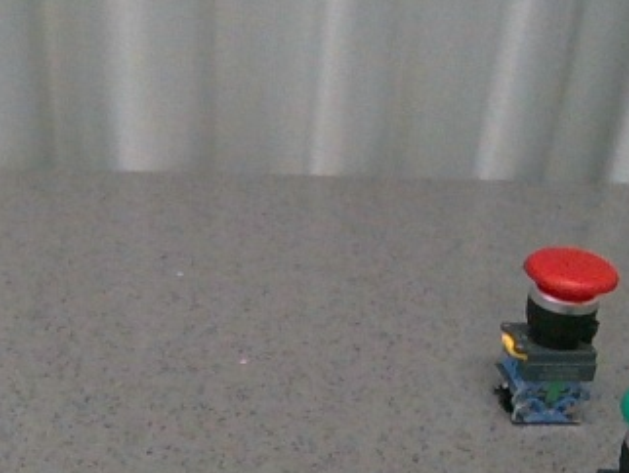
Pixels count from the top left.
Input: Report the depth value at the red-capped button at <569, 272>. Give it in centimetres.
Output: 33.1cm or so.
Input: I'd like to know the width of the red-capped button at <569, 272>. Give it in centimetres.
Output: 3.7cm, roughly.
